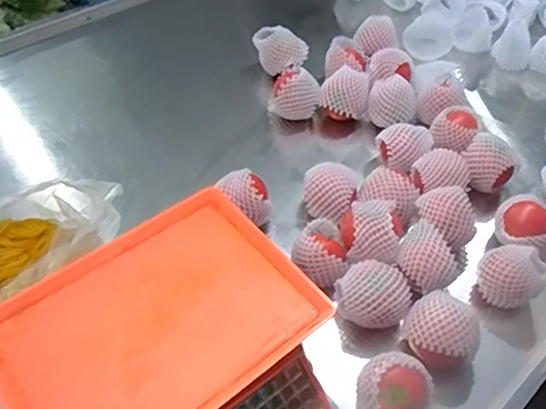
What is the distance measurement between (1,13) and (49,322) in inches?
73.98

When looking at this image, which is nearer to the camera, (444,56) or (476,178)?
(476,178)

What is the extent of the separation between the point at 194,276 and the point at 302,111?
41.4cm

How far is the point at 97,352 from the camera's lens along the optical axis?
556 mm

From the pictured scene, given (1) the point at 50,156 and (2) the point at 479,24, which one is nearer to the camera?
(1) the point at 50,156

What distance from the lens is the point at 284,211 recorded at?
31.90 inches

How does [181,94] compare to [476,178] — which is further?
[181,94]

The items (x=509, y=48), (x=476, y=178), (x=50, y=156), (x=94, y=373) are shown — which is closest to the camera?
(x=94, y=373)

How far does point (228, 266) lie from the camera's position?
60.6cm

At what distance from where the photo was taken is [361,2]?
3.866 feet

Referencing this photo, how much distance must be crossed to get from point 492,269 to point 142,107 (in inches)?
26.27

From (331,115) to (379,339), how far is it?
1.325 ft

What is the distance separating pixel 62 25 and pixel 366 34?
0.613 m

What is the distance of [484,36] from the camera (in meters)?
1.026

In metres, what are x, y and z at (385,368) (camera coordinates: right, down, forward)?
(0.124, 0.180, 0.563)

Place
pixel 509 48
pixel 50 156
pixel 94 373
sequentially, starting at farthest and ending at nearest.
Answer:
pixel 509 48 → pixel 50 156 → pixel 94 373

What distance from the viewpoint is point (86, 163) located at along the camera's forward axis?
89.6 centimetres

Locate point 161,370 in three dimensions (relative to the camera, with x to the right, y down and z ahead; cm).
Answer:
(-10.7, 16.3, 53.2)

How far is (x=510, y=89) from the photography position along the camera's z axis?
3.422 ft

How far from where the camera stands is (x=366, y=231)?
2.240ft

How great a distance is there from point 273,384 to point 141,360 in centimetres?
13.5

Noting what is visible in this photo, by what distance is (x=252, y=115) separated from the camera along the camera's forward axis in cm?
96.7

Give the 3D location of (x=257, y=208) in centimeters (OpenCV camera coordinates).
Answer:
(-1.9, 0.5, 73.4)
